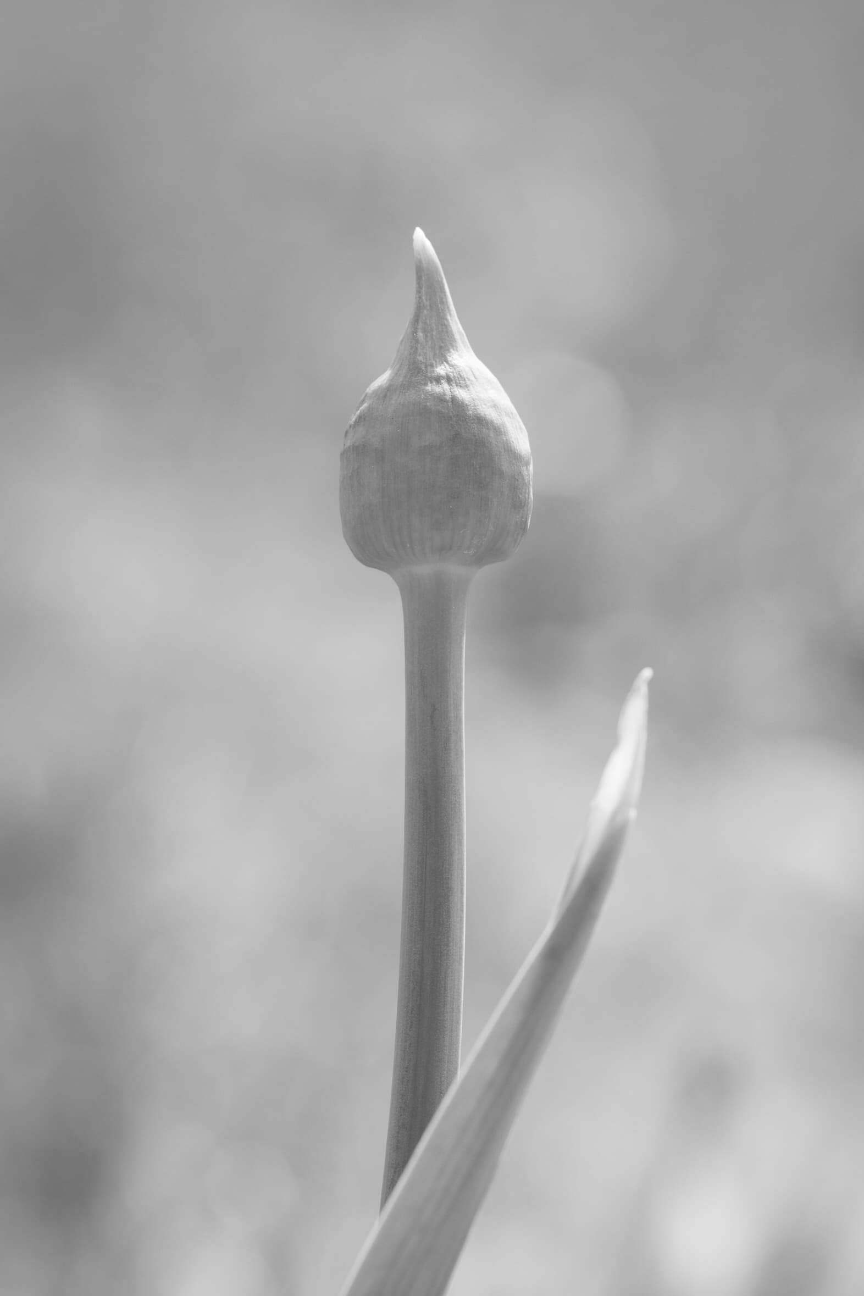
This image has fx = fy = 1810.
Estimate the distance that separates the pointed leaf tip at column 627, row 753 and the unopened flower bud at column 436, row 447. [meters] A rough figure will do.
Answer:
Roughly 0.05 m in a straight line.
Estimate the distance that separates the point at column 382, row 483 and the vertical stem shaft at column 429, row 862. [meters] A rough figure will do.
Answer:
Roughly 0.05 m in a straight line.
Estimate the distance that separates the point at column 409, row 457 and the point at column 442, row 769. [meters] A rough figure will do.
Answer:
Roughly 0.04 m in a straight line.
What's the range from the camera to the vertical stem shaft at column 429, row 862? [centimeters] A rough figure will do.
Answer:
About 23 cm.
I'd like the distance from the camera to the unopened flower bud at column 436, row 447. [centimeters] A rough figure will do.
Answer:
Roughly 23 cm.
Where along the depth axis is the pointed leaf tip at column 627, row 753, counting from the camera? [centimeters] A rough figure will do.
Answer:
It's 23 cm away.
